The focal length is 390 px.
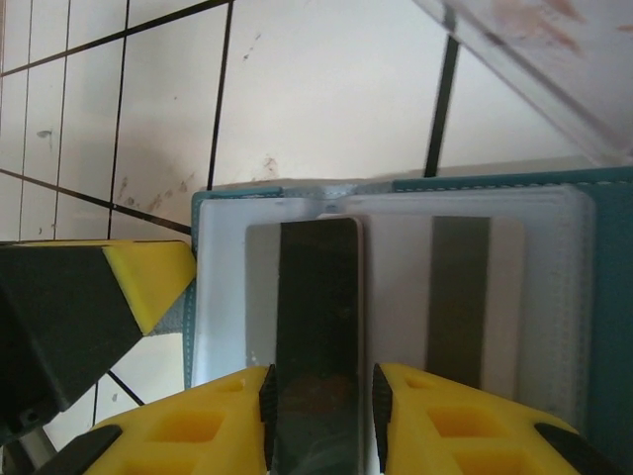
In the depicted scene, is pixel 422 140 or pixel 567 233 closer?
pixel 567 233

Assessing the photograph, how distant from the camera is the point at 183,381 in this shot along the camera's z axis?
0.183 meters

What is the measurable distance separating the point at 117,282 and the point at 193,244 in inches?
1.58

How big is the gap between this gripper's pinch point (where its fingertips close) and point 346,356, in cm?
1.1

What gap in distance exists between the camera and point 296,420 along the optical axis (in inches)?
4.24

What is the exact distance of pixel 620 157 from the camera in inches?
3.08

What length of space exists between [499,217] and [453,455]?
4.9 centimetres

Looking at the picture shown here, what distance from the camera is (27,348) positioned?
128mm

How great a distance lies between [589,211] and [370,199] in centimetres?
4.7

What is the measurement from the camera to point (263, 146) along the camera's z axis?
14.7 centimetres

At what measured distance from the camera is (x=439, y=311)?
0.089 metres

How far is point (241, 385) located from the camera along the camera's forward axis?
0.257ft

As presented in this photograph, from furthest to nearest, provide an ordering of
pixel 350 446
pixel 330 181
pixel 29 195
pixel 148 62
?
pixel 29 195 > pixel 148 62 > pixel 330 181 > pixel 350 446

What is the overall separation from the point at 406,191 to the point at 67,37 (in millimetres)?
311

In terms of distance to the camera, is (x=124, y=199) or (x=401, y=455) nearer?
(x=401, y=455)

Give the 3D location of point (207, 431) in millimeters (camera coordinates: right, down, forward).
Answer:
(-20, 35, 70)

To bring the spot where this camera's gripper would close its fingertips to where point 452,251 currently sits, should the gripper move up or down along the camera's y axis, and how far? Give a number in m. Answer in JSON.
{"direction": "up", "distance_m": 0.032}

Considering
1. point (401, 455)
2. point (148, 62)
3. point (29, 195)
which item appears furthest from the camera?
point (29, 195)

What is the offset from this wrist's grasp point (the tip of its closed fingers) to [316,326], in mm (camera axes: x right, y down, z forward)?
(-2, -11, 14)

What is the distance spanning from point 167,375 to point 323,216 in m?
0.134

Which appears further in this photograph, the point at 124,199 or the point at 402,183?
the point at 124,199

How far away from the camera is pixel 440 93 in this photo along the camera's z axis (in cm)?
10.3

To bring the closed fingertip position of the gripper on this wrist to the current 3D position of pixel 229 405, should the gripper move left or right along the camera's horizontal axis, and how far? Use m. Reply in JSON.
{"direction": "left", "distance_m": 0.018}

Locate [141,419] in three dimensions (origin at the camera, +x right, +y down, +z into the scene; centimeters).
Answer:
(-2.9, 3.0, 6.6)

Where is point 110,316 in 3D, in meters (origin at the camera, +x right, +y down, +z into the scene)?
(-0.073, 0.026, 0.138)

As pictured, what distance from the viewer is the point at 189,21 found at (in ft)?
0.594

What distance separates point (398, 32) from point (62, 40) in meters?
0.298
